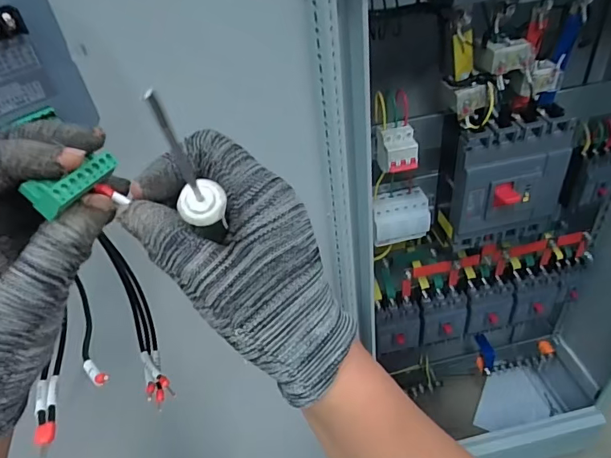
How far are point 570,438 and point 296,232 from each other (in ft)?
4.969

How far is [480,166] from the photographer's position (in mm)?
770

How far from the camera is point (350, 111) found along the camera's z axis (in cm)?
55.5

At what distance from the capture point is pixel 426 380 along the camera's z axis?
128.5 cm

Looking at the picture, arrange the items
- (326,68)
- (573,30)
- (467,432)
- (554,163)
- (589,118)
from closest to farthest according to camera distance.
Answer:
(326,68)
(573,30)
(554,163)
(589,118)
(467,432)

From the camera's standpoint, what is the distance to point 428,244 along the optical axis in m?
1.079

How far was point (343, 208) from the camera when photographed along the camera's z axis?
22.86 inches

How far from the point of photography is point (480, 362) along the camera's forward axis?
4.310 ft

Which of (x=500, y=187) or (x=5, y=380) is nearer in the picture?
(x=5, y=380)

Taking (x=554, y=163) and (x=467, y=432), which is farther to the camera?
(x=467, y=432)

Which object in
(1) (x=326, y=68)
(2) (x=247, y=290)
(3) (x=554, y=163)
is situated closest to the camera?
(2) (x=247, y=290)

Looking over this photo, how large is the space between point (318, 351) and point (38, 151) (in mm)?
151

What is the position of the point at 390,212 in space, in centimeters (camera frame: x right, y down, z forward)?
(16.3, -3.1, 86.5)

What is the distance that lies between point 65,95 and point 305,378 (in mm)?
215

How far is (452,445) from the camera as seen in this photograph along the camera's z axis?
0.879 feet

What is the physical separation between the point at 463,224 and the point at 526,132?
0.634ft

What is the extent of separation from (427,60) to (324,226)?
0.547 m

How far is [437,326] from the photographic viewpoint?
105.4 centimetres

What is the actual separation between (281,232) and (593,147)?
3.070ft

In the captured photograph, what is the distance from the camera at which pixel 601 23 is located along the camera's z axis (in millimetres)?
964

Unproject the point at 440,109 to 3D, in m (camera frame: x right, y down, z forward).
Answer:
(0.240, -0.212, 0.800)

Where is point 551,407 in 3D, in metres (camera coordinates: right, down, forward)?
(0.800, 0.579, 1.468)

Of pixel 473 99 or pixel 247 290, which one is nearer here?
pixel 247 290
